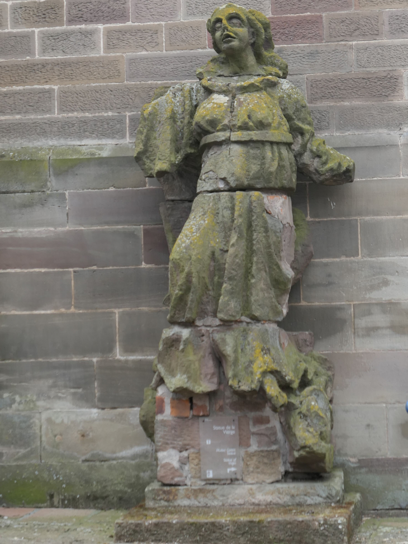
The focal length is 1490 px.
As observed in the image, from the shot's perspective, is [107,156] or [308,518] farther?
[107,156]

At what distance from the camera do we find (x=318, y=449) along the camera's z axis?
7230mm

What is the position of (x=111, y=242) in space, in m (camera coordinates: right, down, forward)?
(-0.58, -0.18, 9.30)

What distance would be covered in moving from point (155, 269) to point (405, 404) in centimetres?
174

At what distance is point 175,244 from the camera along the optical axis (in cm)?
764

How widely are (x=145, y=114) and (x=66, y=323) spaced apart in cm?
168

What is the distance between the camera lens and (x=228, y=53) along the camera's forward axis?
8047mm

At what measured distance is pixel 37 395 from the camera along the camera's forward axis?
921 centimetres

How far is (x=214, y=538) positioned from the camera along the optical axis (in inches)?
274

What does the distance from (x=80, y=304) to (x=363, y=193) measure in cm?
188

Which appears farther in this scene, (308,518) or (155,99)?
(155,99)

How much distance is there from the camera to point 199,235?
7520 millimetres

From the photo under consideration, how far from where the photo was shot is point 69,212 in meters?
9.41

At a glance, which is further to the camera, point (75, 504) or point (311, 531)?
point (75, 504)

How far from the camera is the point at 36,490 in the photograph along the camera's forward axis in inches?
356

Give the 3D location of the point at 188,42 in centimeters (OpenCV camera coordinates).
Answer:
(-10, -146, 948)

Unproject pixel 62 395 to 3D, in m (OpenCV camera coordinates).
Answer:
(-0.87, 0.76, 9.17)

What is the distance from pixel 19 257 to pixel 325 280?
1945 mm

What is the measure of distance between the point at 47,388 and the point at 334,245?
6.48 ft

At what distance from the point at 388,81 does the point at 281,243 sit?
1931mm

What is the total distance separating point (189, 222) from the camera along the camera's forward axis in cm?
770
